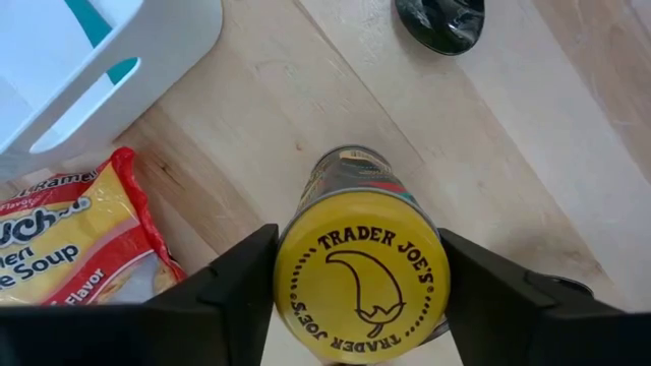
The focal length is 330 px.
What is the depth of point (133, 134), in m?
0.190
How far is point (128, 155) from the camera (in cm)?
17.6
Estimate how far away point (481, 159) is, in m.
0.182
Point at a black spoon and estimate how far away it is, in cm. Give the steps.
Location: (438, 23)
Edge pixels: (406, 27), (482, 27)
Size in the image = 482 − 406 = 76 px
Actual size ≈ 3.4 cm
Distance from the camera = focal length × actual size ÷ size in the image = 330 × 3.4 ÷ 76 = 14.8 cm
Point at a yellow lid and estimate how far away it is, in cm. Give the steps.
Location: (358, 280)
Edge pixels: (275, 278), (449, 278)
Size in the image = 449 − 275 = 174 px
Actual size ≈ 4.4 cm
Distance from the camera = focal length × actual size ÷ size in the image = 330 × 4.4 ÷ 174 = 8.3 cm
